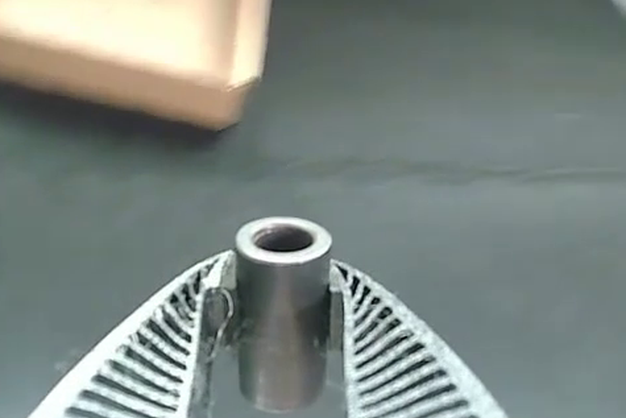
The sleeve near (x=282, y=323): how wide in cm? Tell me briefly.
Roughly 1.9 cm.

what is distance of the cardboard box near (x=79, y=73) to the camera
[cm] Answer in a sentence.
The depth is 32.3 cm.

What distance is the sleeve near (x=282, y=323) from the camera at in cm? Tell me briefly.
Estimated at 12.0 cm.

